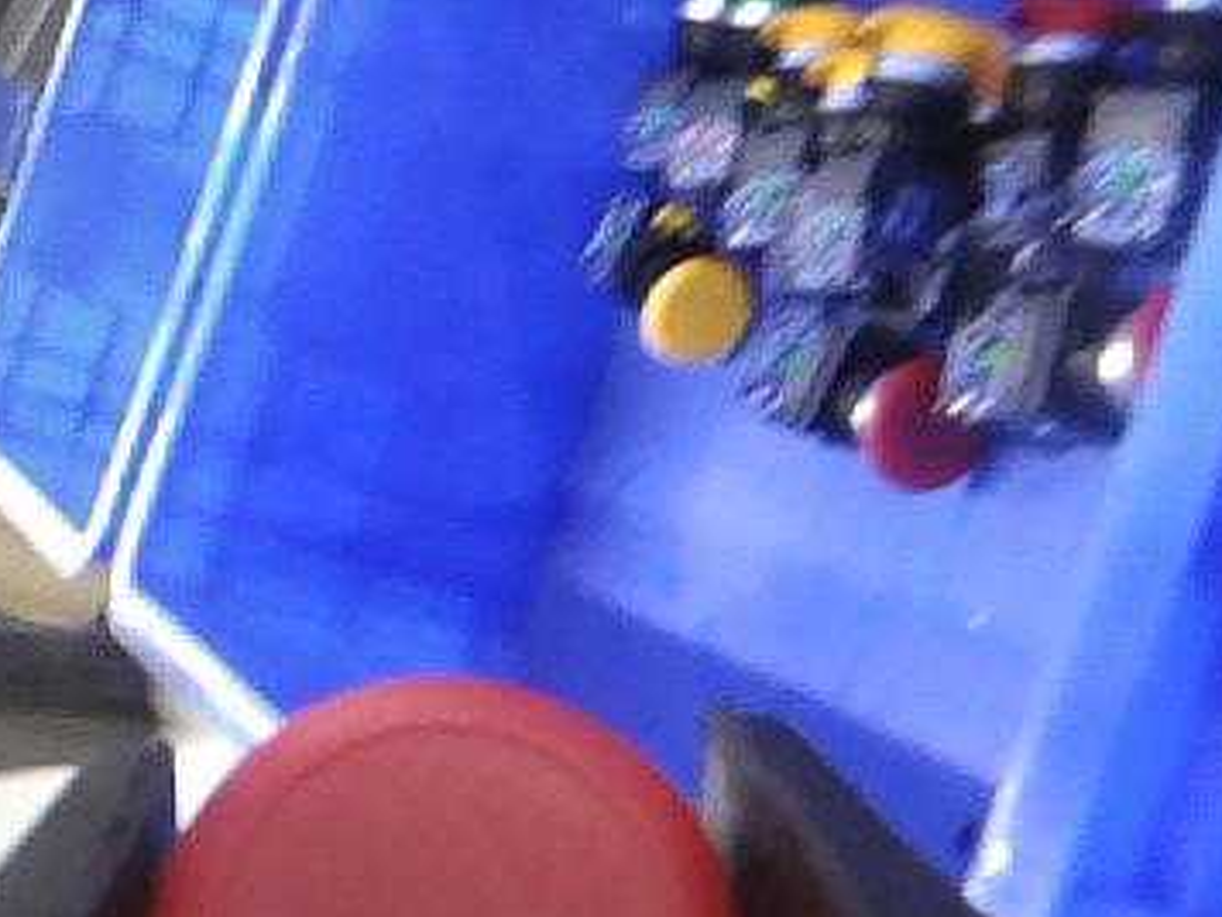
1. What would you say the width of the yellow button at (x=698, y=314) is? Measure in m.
0.04 m
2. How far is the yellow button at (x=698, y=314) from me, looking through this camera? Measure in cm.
55 cm
